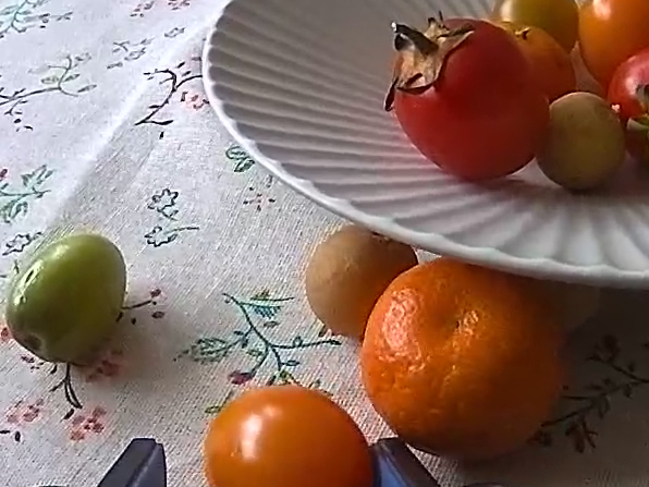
### To have a horizontal scan of the image reach the green fruit near (x=66, y=294) before the orange tomato near (x=288, y=463), should it begin at the right or left edge?
left

### If the brown round fruit near (x=353, y=281) and the red persimmon were packed in a box in reverse order from how the photo shows them, which side would the brown round fruit near (x=353, y=281) be on, right or left?
right

### Seen from the camera, which direction should I sweep my arm to get from the orange tomato near (x=288, y=463) over to the tangerine near (x=462, y=360): left or right?
right

### From the camera's spot, on which side of the brown round fruit near (x=353, y=281) should I tell someone to look for the green fruit near (x=66, y=294), right or left?
left

